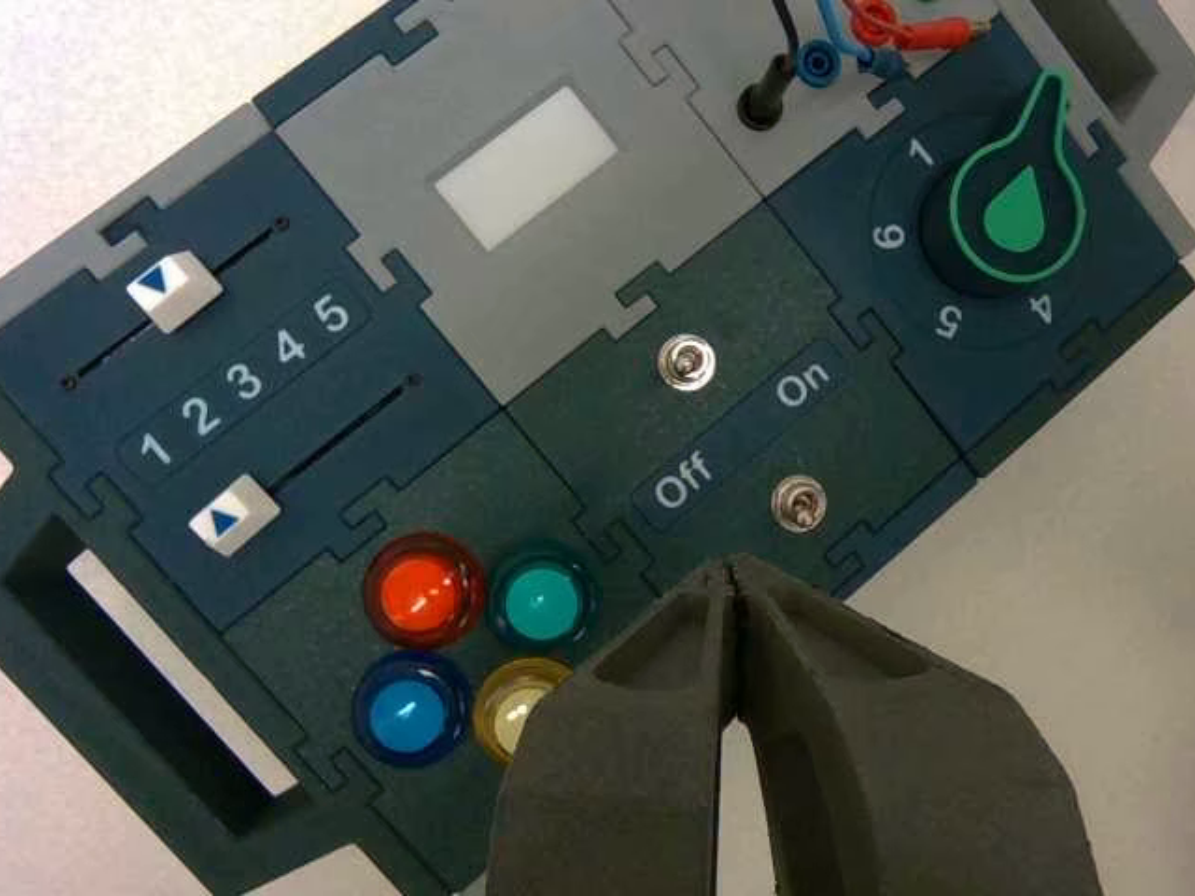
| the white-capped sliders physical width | 0.7 inches |
